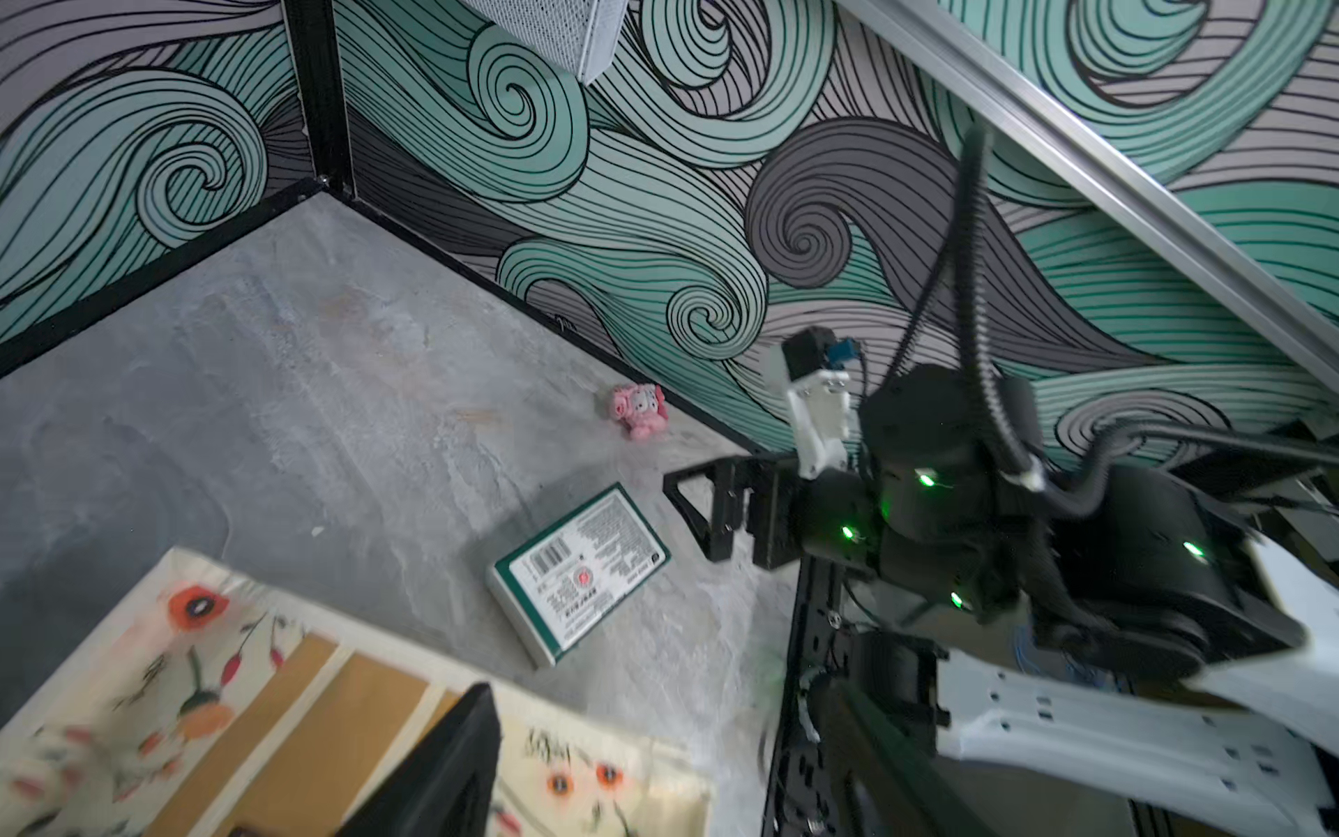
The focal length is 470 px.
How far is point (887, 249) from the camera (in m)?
0.476
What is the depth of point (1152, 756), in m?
0.303
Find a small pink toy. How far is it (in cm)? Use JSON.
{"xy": [639, 399], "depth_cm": 55.1}
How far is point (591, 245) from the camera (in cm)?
57.4
